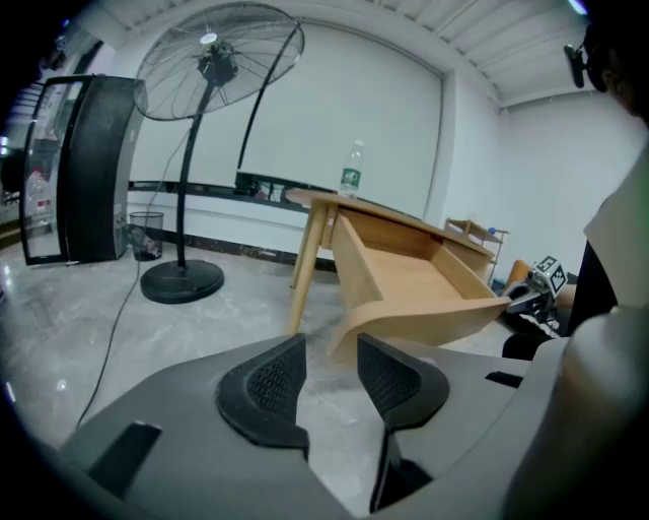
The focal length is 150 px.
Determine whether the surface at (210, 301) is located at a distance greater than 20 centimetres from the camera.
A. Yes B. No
A. Yes
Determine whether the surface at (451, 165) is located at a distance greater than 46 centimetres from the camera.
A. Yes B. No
A. Yes
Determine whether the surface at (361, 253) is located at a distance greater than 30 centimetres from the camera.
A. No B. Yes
A. No
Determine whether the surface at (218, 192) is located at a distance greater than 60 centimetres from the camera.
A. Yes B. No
A. Yes
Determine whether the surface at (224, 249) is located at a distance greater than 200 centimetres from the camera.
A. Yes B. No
B. No
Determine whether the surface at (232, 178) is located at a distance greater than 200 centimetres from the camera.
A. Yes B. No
B. No
